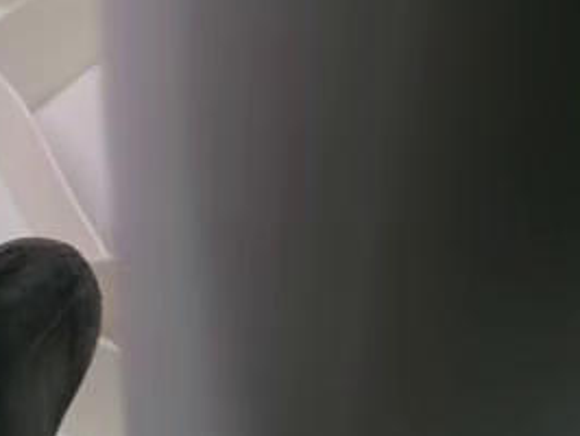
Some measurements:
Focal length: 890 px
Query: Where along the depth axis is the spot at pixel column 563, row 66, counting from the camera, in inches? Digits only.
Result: 2.8
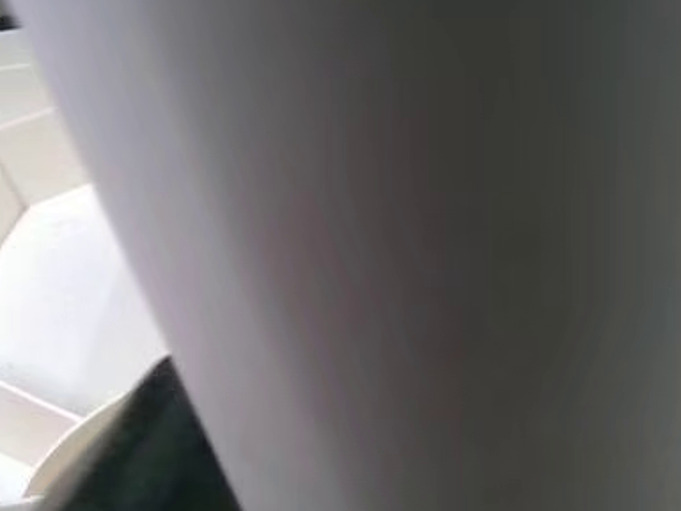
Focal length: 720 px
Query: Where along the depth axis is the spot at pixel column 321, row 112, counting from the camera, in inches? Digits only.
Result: 1.6
